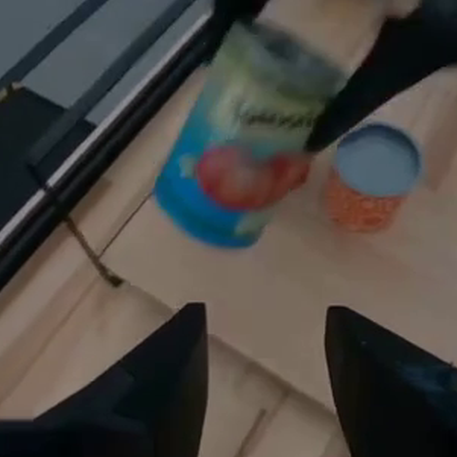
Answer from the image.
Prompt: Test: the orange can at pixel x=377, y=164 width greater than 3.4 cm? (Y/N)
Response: Y

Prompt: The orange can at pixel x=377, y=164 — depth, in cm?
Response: About 34.7 cm.

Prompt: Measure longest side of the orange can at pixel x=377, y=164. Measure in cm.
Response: I'd say 8.0 cm.

